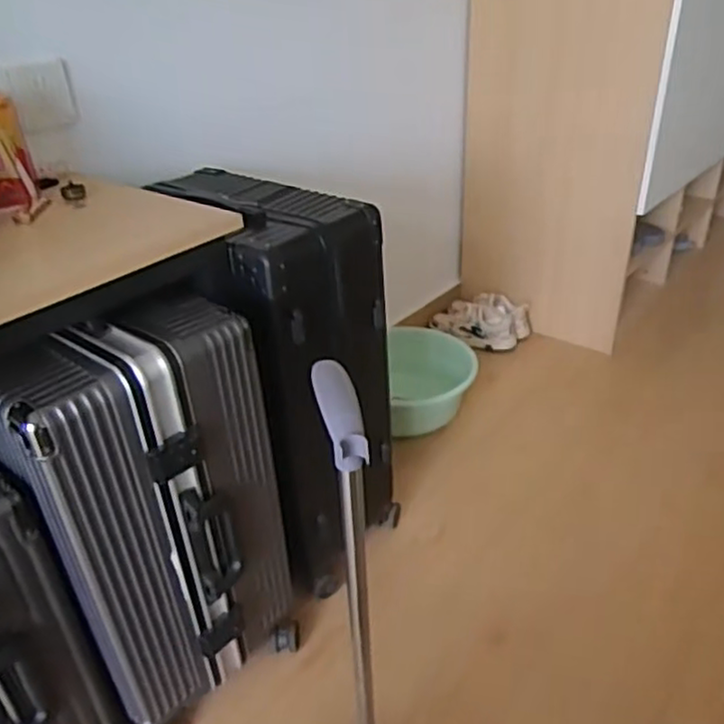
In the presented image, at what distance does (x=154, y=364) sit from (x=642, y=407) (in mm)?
1437

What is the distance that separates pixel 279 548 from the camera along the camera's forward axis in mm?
1040

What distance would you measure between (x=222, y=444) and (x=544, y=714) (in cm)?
68.3

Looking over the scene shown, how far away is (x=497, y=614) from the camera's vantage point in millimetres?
1226

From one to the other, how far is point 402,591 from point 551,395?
84.0cm

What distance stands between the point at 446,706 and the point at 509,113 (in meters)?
1.456

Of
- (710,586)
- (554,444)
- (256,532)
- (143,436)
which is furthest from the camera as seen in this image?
(554,444)

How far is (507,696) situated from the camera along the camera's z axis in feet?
3.562

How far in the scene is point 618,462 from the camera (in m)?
1.669

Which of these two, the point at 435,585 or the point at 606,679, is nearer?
the point at 606,679

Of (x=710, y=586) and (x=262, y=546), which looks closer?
(x=262, y=546)

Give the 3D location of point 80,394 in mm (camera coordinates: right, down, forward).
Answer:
(-293, 35, 723)

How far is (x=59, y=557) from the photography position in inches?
31.02

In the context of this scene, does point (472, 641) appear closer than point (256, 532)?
No

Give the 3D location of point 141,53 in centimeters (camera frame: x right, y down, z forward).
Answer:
(-42.7, -59.4, 138.1)

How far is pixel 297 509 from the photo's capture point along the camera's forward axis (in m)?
1.077

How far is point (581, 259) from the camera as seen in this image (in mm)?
1870

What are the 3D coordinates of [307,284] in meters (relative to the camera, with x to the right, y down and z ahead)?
(-0.075, -0.105, 0.950)

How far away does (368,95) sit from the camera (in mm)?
1795

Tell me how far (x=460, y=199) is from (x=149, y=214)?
1.253 metres

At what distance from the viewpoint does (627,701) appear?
1.072 meters

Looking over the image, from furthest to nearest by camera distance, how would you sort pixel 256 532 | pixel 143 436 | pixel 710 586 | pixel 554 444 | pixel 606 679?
1. pixel 554 444
2. pixel 710 586
3. pixel 606 679
4. pixel 256 532
5. pixel 143 436

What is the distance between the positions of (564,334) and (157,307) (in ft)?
4.606
